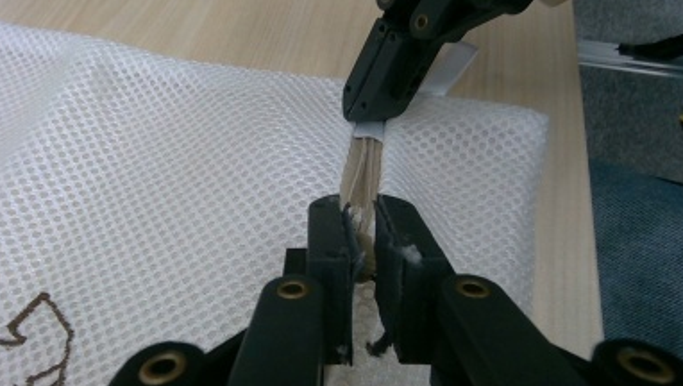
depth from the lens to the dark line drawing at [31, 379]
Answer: 12.1 centimetres.
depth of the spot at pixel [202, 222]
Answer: 14.9 centimetres.
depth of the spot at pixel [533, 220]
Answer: 14.6 centimetres.
